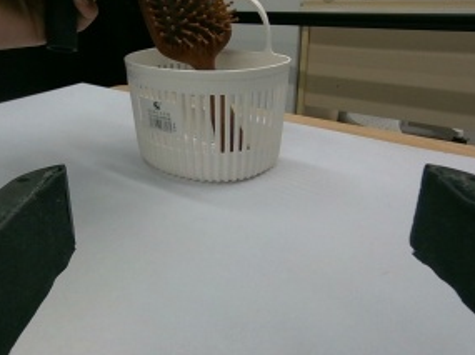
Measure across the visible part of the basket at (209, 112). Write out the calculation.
Real size ~ 15.5 cm
Edges: (139, 139), (289, 60)
Apparent size = sqrt((289 - 139)**2 + (139 - 60)**2) = 170 px
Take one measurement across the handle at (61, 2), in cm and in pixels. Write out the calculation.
Real size ~ 2.0 cm
Edges: (46, 4), (73, 2)
Apparent size = sqrt((73 - 46)**2 + (4 - 2)**2) = 27 px
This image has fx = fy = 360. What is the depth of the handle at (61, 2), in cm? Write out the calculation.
Distance from the camera = focal length * real size / apparent size = 360 * 2.0 / 27 = 26.7 cm
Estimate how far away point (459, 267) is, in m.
0.075
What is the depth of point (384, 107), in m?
1.380
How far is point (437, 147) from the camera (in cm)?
43.2
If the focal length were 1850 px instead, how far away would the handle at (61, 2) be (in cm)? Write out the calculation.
Distance from the camera = focal length * real size / apparent size = 1850 * 2.0 / 27 = 137.0 cm
